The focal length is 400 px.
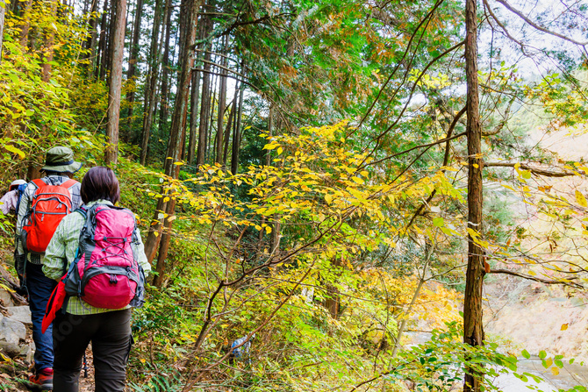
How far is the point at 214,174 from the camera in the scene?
567 centimetres

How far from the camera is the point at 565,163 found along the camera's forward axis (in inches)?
132

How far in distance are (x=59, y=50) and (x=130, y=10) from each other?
13995 mm

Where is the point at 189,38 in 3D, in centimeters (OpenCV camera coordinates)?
(-217, -321, 810)

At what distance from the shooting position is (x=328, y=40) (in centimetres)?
584

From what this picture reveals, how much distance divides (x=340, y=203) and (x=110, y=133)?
5.64 meters

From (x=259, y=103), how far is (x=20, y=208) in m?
13.0

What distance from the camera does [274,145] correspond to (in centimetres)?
479

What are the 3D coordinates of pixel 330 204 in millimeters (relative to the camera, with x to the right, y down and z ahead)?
(399, 107, 4650)

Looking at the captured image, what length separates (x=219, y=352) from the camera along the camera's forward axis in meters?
5.59

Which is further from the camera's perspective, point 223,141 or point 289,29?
point 223,141

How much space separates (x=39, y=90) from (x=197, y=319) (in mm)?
4155

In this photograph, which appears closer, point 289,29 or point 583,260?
point 583,260

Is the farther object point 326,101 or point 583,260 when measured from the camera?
point 326,101

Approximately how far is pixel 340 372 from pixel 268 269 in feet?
6.09

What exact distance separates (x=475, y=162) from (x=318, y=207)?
1.69 m

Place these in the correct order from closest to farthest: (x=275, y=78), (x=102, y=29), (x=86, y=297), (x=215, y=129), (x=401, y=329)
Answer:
(x=86, y=297), (x=401, y=329), (x=275, y=78), (x=102, y=29), (x=215, y=129)

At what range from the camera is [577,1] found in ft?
13.1

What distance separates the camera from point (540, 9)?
413 centimetres

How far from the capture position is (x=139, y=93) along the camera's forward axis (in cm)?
1989

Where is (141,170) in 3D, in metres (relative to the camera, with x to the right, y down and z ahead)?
(-2.51, -0.41, 6.36)

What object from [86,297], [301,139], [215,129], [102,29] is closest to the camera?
[86,297]

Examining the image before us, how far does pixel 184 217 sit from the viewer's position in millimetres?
4770
